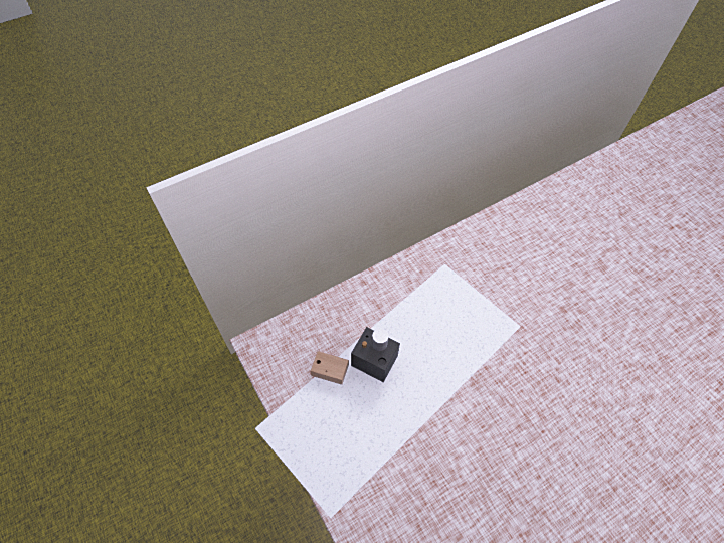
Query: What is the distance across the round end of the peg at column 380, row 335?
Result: Roughly 3 cm.
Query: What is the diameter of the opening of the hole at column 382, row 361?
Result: Roughly 2 cm.
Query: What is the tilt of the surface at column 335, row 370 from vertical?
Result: Roughly 90°.
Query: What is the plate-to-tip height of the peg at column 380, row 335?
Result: Roughly 4 cm.
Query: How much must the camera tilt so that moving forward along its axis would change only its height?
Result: Roughly 32°.
